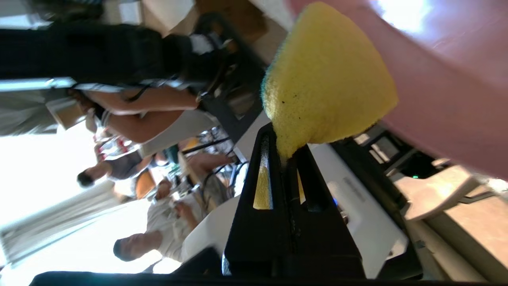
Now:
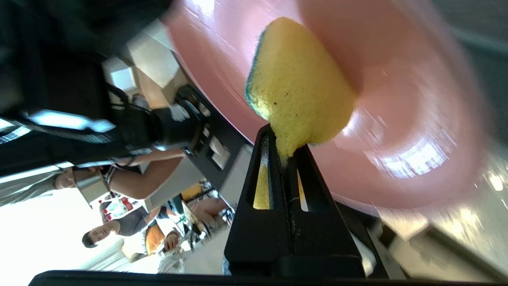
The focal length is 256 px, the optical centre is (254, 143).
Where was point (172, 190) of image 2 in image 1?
[171, 139]
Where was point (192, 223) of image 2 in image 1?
[186, 174]
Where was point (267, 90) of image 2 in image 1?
moved
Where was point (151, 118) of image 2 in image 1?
[169, 44]
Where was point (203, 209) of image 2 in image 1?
[199, 162]
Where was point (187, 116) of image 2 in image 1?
[208, 49]
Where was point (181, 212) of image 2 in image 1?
[176, 162]
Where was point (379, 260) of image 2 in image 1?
[410, 241]
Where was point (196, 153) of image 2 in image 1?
[214, 96]
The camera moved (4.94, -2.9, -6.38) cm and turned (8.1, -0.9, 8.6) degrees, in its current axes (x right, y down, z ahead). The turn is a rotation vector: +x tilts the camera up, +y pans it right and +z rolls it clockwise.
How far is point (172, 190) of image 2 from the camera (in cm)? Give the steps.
In image 1: (171, 139)
Lens distortion: small
Corrected for the turn = (171, 139) rotated by (-8.1, 0.9, -8.6) degrees = (178, 187)
Parallax in x = 178 − 172 = 6 px, too small to triangulate
Depth ≈ 164.2 cm
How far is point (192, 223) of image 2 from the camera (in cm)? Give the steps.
In image 1: (186, 174)
Lens distortion: small
Corrected for the turn = (186, 174) rotated by (-8.1, 0.9, -8.6) degrees = (197, 221)
Parallax in x = 197 − 192 = 5 px, too small to triangulate
Depth ≈ 202.9 cm
